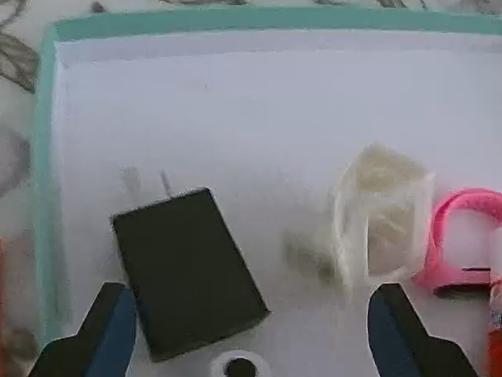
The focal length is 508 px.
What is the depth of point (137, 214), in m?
0.167
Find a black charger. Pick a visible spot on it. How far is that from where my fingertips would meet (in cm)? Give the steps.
Where the fingertips would meet: pixel (247, 297), depth: about 13.1 cm
Black charger: pixel (189, 271), depth: about 16.0 cm
Ahead = object depth - fingertip depth = 16.0 - 13.1 = 2.9 cm
Right of the fingertips: about -1.9 cm
Down from the fingertips: about -0.1 cm
Distance = sqrt(ahead^2 + right^2 + down^2) = sqrt(2.9^2 + (-1.9)^2 + (-0.1)^2) = 3.5 cm
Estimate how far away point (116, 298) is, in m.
0.107
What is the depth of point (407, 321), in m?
0.097
